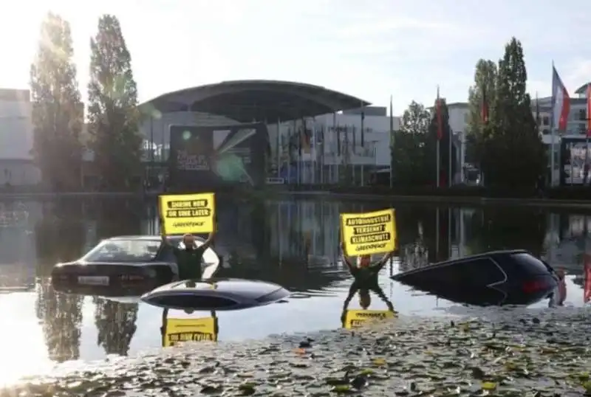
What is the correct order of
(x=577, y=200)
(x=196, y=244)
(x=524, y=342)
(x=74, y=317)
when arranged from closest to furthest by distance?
(x=524, y=342)
(x=74, y=317)
(x=196, y=244)
(x=577, y=200)

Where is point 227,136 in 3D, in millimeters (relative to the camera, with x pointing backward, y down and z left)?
(-72000, -5608, 6213)

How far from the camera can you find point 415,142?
7256cm

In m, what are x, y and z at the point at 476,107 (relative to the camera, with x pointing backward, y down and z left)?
(-73.31, -8.45, -16.72)

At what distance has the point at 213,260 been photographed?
17922 millimetres

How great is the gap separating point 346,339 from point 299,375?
2.24m

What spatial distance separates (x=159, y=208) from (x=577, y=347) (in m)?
8.45

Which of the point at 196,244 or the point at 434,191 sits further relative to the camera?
the point at 434,191

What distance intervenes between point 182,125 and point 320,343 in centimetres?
6565

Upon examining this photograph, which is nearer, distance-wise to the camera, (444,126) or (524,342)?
(524,342)

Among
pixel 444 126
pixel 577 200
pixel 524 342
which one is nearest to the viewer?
pixel 524 342

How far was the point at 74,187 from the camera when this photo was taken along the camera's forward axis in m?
79.5

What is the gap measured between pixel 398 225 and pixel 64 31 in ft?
168

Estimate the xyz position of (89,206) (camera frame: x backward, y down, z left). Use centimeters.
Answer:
(-5700, 56, 1486)

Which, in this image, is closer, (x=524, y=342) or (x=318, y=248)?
(x=524, y=342)

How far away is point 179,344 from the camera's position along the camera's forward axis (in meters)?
10.2

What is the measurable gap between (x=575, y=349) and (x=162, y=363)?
4757mm

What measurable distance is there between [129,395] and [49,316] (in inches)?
236

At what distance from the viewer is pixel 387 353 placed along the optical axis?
9094mm

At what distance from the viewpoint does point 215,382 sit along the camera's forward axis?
25.5 ft

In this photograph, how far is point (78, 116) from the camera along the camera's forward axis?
77.1 meters

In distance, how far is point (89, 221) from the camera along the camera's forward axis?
38562 millimetres

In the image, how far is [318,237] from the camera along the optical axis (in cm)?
2945
